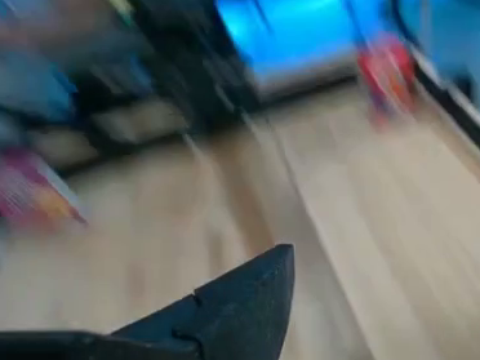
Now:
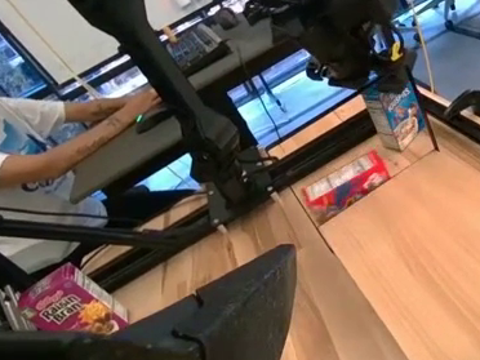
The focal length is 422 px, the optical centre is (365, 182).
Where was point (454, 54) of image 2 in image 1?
[458, 18]
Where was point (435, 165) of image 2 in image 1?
[412, 137]
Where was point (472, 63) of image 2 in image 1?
[472, 32]
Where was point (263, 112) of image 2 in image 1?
[251, 32]
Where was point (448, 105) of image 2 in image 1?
[437, 78]
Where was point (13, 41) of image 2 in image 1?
out of view
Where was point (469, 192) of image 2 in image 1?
[437, 171]
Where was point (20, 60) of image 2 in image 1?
out of view
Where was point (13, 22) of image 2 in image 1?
out of view
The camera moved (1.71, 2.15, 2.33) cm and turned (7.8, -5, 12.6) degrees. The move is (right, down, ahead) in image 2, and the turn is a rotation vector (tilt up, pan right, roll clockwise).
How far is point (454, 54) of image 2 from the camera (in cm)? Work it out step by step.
In image 1: (458, 18)
Lens distortion: small
Corrected for the turn = (458, 18) rotated by (-7.8, 5, -12.6) degrees = (461, 59)
Parallax in x = 461 - 454 = 7 px, too small to triangulate
Depth ~ 307.8 cm
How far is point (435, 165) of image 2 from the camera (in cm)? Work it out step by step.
In image 1: (412, 137)
Lens distortion: small
Corrected for the turn = (412, 137) rotated by (-7.8, 5, -12.6) degrees = (444, 181)
Parallax in y = 181 - 165 = 16 px
Pixels from centre = 181 - 182 = -1 px
Depth = (focal length * move down - pixels from centre * move ahead) / parallax = (422 * 2.15 - (-1) * 2.33) / 16 = (907.3 - (-2.33)) / 16 = 909.63 / 16 = 56.9 cm
